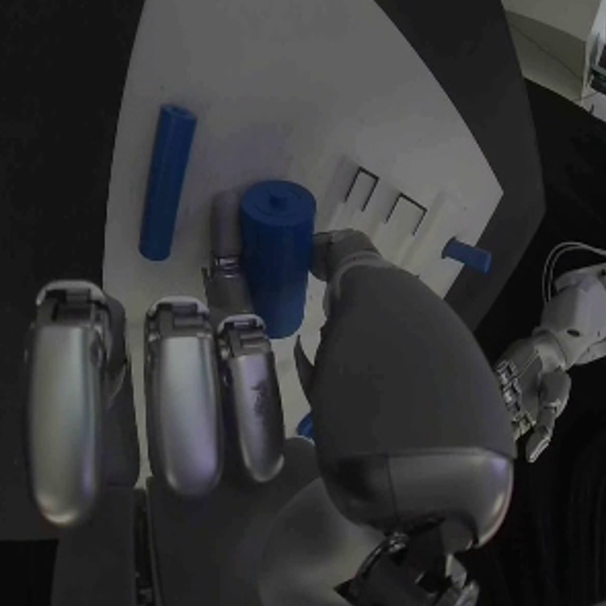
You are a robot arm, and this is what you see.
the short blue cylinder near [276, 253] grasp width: 3.1 cm
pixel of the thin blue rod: [165, 177]
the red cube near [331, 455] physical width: Not in view
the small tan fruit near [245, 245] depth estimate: No small tan fruit visible
